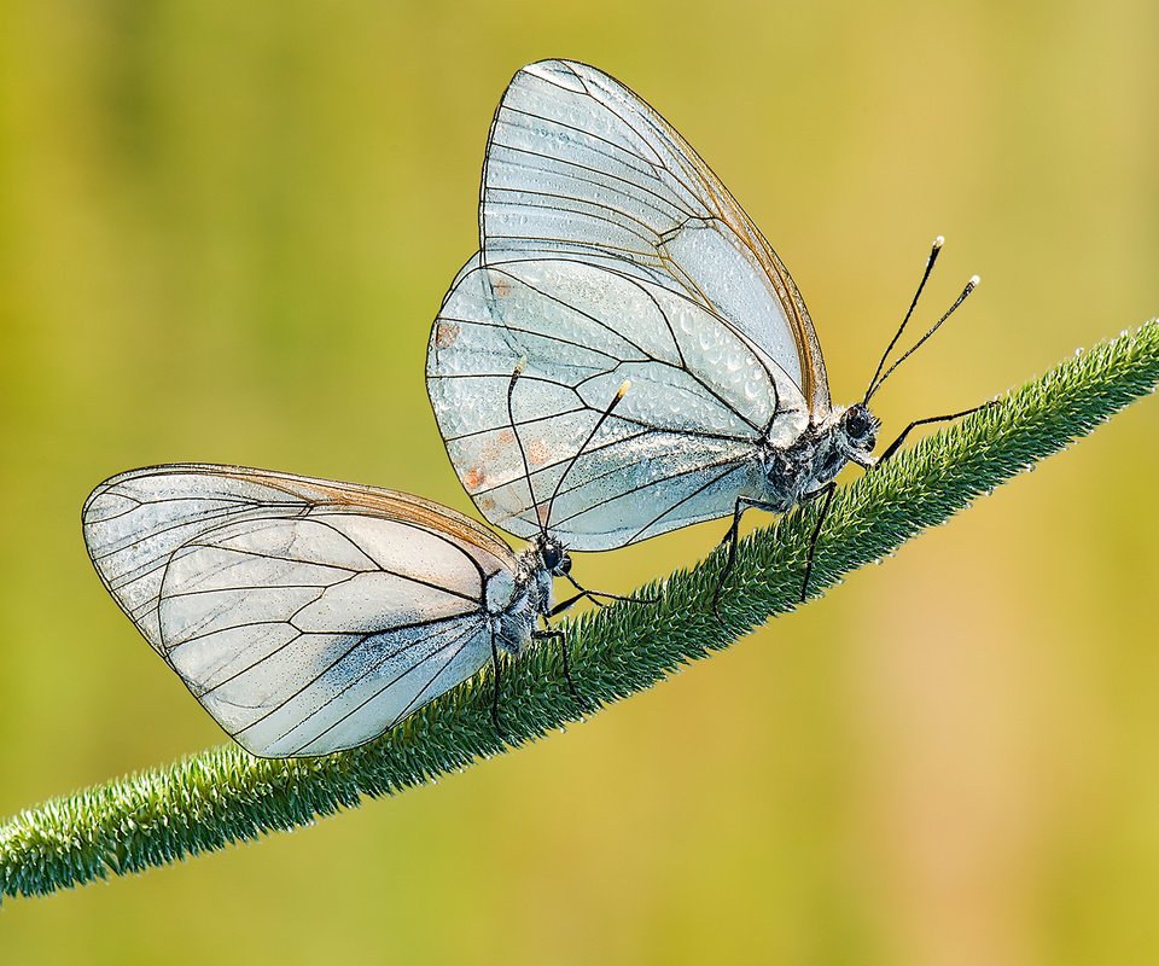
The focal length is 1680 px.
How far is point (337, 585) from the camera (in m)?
0.111
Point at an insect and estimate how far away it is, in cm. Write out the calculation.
Position in the image: (639, 316)
Edge pixels: (499, 109), (803, 592)
Size in pixels = sqrt((803 - 499)^2 + (592 - 109)^2) = 571 px
True size ≈ 4.1 cm
Depth = focal length * true size / size in pixels = 1680 * 4.1 / 571 = 12.1 cm
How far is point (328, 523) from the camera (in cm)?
11.0
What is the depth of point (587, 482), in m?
0.119
